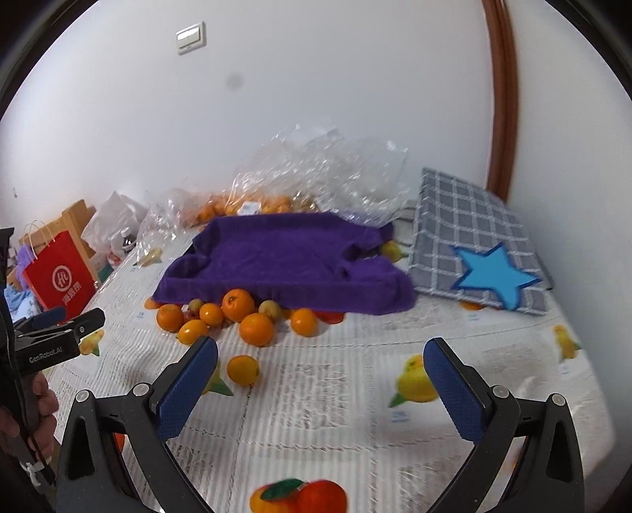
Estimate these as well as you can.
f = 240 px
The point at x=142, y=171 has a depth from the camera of 0.585 m.
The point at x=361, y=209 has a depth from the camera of 0.446 m.
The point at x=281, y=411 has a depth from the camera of 0.205 m.
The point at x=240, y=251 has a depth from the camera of 0.426 m.
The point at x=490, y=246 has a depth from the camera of 0.354 m.
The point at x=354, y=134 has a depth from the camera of 0.528 m.
